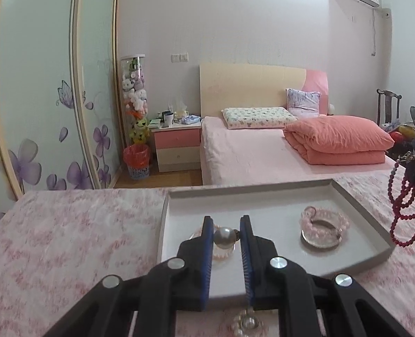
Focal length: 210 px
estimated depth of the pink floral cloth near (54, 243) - 11.2 inches.
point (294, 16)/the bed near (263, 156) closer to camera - The bed near (263, 156).
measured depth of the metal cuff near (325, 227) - 11.8 inches.
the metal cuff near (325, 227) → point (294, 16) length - 99.0 inches.
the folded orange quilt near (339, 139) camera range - 43.4 inches.
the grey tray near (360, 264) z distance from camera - 7.7 inches.
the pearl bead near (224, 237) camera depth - 4.7 inches.
